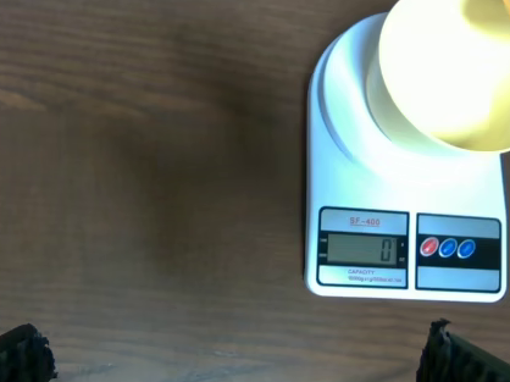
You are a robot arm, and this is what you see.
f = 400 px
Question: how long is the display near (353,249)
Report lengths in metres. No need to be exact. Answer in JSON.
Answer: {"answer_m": 0.05}

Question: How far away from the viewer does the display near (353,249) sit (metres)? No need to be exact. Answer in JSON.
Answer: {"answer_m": 0.28}

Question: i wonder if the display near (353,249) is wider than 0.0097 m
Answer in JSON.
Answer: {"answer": true}

